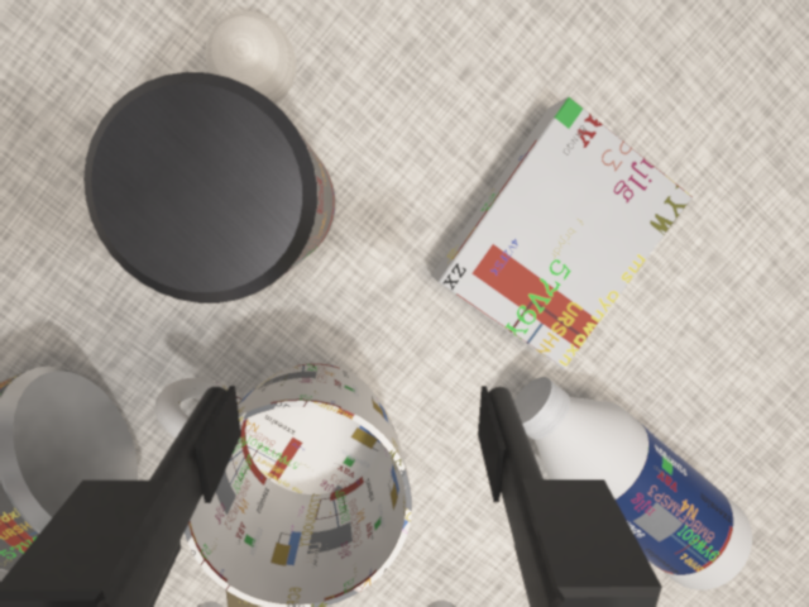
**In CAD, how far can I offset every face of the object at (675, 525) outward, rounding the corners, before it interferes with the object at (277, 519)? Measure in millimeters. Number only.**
60

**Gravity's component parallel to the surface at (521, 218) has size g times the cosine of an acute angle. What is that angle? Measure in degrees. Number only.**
90

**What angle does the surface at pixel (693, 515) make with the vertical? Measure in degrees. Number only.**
72

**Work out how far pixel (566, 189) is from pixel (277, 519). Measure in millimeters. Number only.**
224

